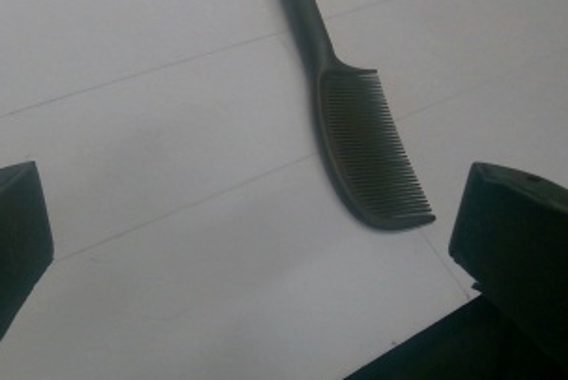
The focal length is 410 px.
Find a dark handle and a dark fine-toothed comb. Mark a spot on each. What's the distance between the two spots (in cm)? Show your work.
Dark handle: at (301, 10), depth ≈ 27.4 cm
Dark fine-toothed comb: at (369, 165), depth ≈ 23.4 cm
Offset across the image ≈ 11.5 cm
Depth offset = 27.4 - 23.4 = 4.0 cm
Distance = √(offset across the image² + depth offset²) = √(11.5² + 4.0²) = 12.2 cm
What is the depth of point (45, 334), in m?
0.179
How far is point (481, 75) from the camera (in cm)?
27.4
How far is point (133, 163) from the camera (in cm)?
22.0
